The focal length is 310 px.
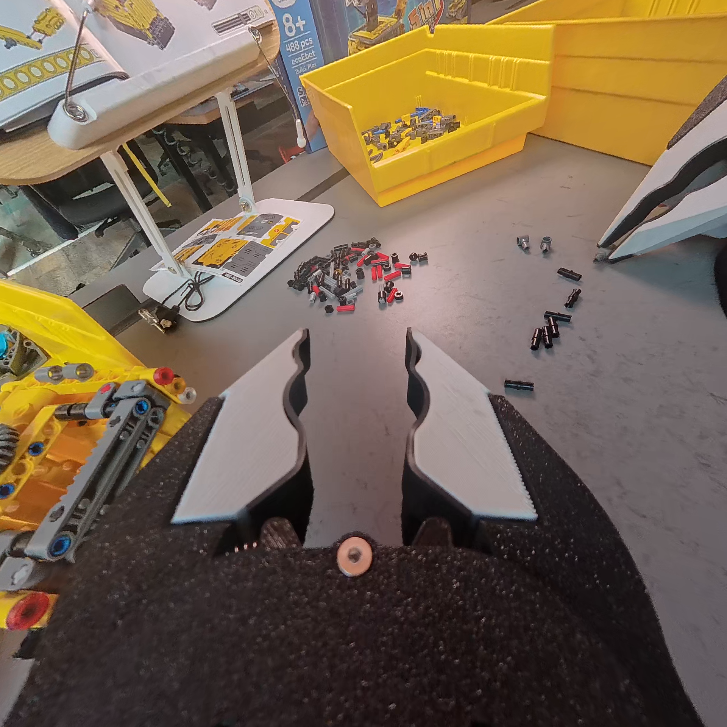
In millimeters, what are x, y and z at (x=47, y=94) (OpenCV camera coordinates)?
(-192, -164, 186)

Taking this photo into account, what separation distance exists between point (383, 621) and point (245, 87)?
6.435 ft

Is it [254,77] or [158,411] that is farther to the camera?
[254,77]

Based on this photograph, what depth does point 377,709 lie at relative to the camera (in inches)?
1.48

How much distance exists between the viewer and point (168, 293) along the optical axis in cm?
35.6

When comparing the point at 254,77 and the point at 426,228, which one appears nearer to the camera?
the point at 426,228

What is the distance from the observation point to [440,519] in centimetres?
6.1

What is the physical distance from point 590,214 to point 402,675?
1.143ft

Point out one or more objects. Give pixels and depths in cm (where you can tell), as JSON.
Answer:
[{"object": "parts-filled yellow bin", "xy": [425, 118], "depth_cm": 49.1}, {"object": "yellow brick model", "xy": [59, 452]}]

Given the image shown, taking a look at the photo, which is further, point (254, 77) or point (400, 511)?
point (254, 77)

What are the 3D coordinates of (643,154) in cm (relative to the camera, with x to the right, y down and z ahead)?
(26.7, -19.9, 29.0)

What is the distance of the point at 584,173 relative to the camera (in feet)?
1.016

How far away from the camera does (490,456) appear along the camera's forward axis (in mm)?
75

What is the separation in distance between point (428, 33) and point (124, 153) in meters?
1.912

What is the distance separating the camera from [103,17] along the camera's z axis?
21.3 centimetres

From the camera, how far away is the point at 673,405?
0.162 metres

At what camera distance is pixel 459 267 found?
0.270m

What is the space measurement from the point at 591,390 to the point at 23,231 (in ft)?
14.838
